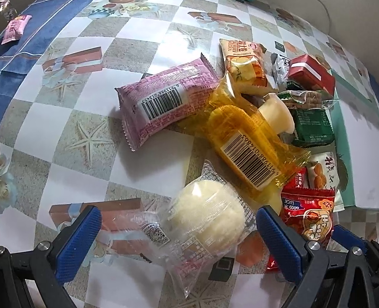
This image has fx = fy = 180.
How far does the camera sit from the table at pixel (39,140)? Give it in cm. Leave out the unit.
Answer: 14.5
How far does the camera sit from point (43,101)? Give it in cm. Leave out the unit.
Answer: 15.8
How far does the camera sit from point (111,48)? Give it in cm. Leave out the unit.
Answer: 19.4
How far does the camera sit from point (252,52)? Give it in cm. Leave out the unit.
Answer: 18.0
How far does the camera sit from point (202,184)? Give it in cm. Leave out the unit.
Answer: 12.7
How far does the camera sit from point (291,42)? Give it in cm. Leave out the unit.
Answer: 27.1
